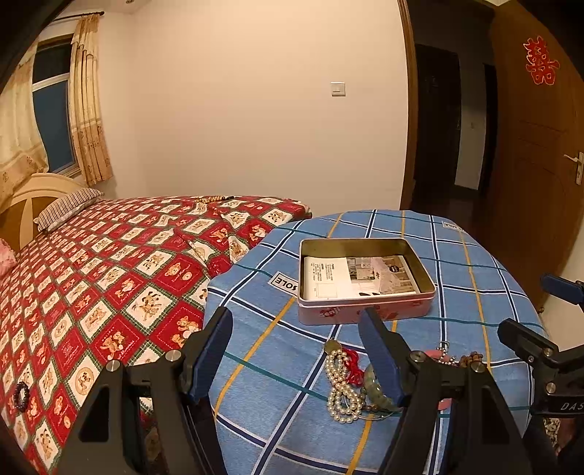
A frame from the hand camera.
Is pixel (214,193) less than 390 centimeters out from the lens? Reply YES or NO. YES
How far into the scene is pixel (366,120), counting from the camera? 116.8 centimeters
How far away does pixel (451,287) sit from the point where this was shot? 32.2 centimeters
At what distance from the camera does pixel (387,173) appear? 132.0 centimeters
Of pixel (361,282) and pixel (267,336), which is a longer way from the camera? Pixel (361,282)
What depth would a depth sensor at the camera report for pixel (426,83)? 181.8 centimeters
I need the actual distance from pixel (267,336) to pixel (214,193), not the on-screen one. 175.9 centimeters
